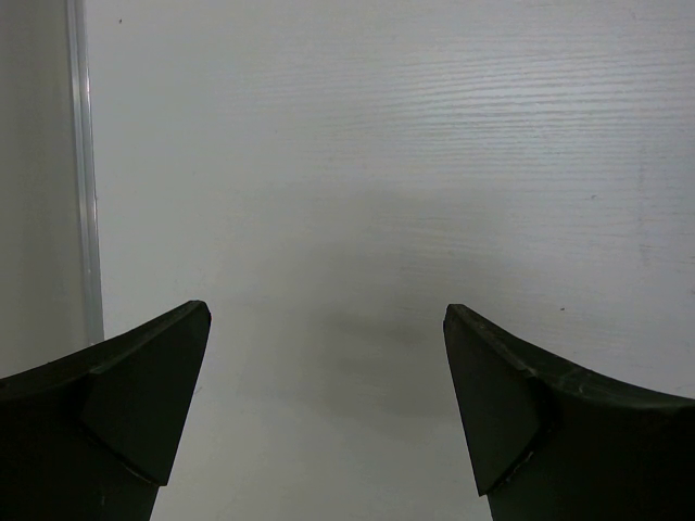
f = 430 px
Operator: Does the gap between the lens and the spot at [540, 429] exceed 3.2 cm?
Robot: Yes
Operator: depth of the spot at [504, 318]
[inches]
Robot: Around 10 in.
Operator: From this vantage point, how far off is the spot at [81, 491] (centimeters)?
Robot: I'd estimate 8 cm.
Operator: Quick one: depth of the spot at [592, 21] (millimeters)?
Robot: Roughly 222 mm.
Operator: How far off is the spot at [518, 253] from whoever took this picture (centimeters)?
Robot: Around 25 cm.
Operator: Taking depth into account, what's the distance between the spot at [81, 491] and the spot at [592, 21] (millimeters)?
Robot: Looks like 288 mm.
